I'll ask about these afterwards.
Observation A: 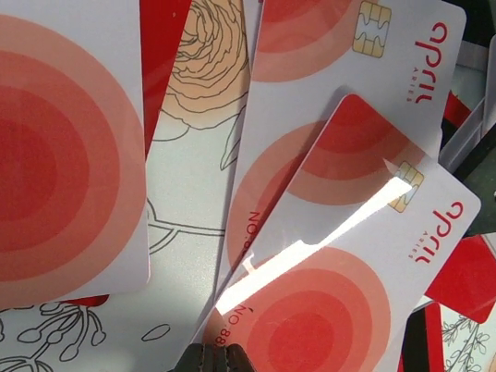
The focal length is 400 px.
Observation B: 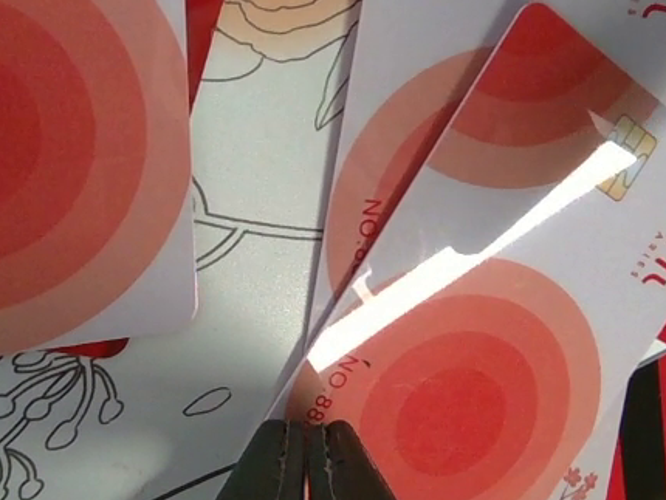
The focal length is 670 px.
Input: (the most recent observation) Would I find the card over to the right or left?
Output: right
